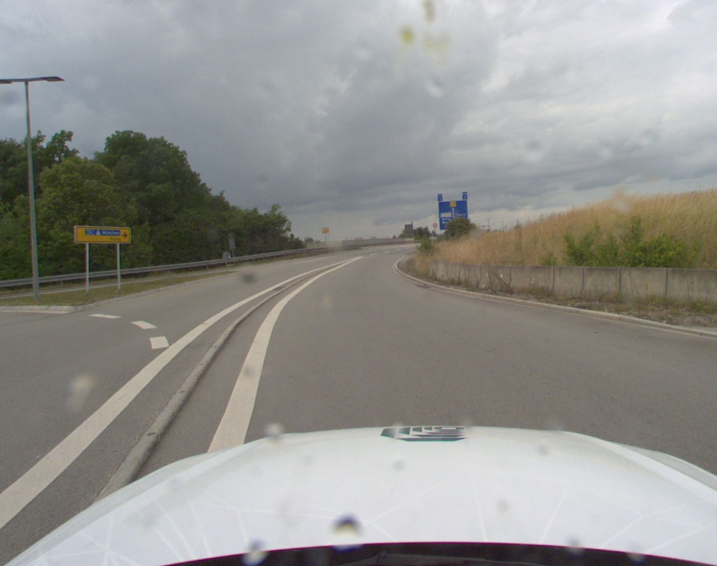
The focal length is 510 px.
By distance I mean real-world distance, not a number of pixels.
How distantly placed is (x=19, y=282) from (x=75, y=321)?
63.3 feet

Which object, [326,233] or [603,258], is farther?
[326,233]

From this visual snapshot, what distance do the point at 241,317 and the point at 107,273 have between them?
83.1ft

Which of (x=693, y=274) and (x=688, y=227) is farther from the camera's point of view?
(x=688, y=227)

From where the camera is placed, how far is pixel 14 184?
1720 inches

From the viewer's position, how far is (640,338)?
22.7 feet

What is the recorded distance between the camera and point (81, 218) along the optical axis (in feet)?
116

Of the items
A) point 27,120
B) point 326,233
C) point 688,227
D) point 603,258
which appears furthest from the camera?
point 326,233

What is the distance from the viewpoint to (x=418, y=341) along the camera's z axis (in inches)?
304

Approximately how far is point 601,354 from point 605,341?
2.71 feet

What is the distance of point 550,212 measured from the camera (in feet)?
76.6

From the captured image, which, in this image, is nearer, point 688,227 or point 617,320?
point 617,320

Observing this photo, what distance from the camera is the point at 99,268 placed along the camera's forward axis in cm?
3476

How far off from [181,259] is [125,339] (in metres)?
39.2

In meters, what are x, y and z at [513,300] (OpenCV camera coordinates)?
(3.84, 0.41, 12.20)

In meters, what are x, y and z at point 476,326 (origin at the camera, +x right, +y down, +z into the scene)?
(2.08, 0.73, 8.69)

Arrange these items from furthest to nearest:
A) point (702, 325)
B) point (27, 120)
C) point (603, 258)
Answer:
point (27, 120) > point (603, 258) > point (702, 325)

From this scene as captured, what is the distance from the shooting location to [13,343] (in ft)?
32.7

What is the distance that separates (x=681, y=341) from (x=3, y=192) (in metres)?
49.0

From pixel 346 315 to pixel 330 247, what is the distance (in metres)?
52.5

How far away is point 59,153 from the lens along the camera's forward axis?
45.4m

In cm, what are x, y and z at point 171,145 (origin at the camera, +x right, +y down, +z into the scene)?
(-1922, -1440, 5465)

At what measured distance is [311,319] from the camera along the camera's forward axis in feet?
35.4
